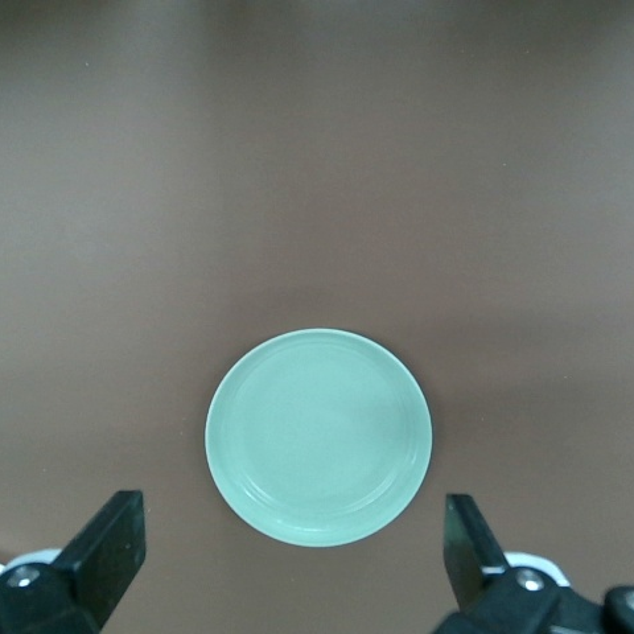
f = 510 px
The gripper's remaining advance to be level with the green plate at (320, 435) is 29.9 cm.
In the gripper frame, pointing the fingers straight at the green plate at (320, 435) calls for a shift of 0.1 cm right and 8.2 cm down.
